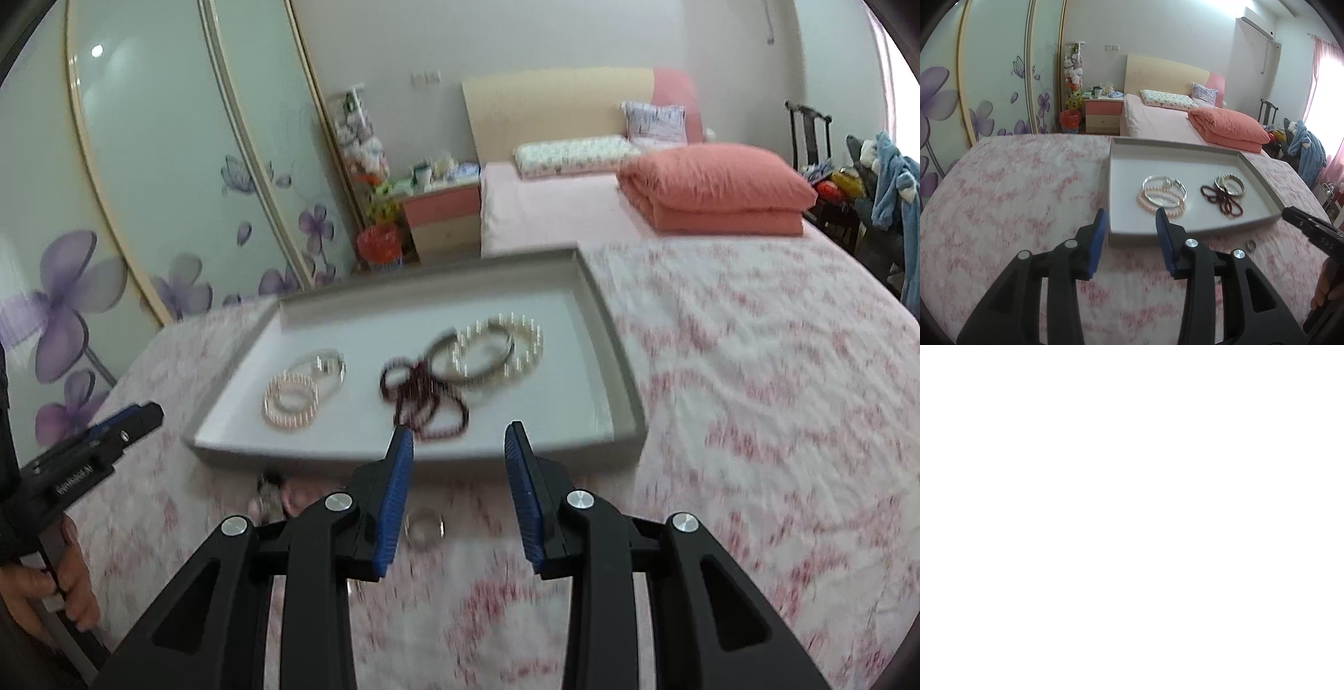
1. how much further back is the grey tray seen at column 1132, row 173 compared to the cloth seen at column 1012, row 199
8.2 centimetres
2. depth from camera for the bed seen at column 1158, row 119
138.6 centimetres
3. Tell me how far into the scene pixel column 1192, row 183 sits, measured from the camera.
28.1 centimetres
